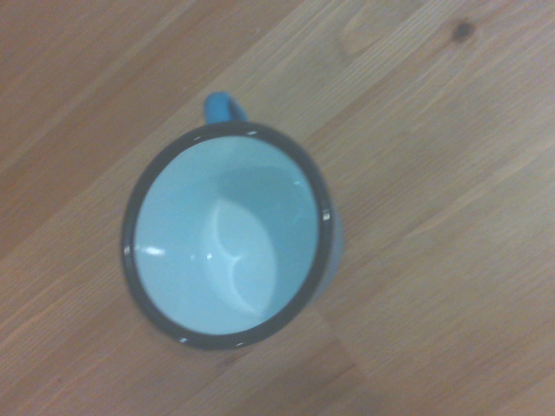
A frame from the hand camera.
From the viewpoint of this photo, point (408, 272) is 27.2 cm away.
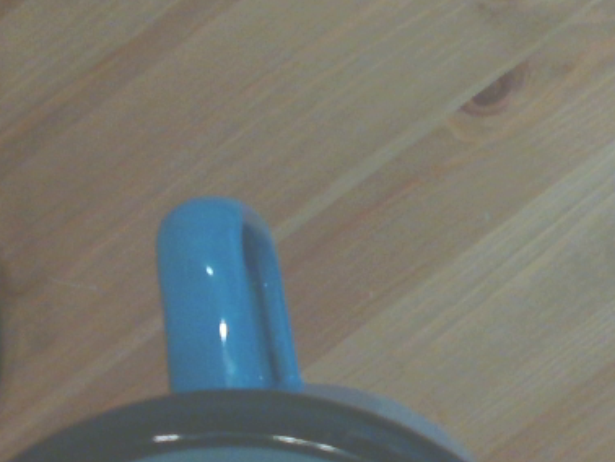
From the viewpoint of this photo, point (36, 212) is 41.4 cm away.
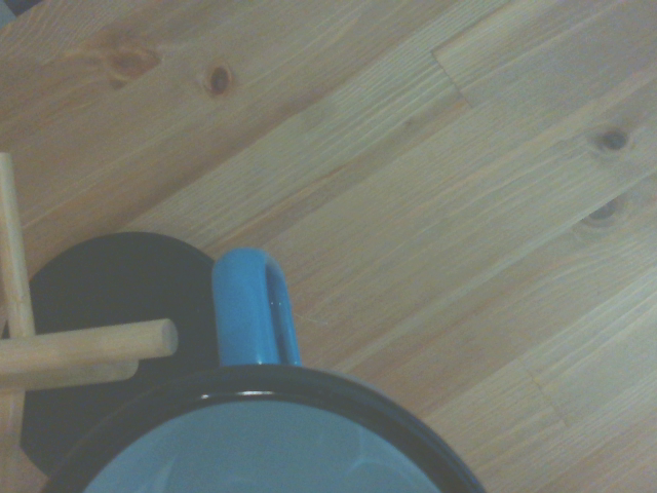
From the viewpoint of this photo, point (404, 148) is 39.0 cm away.
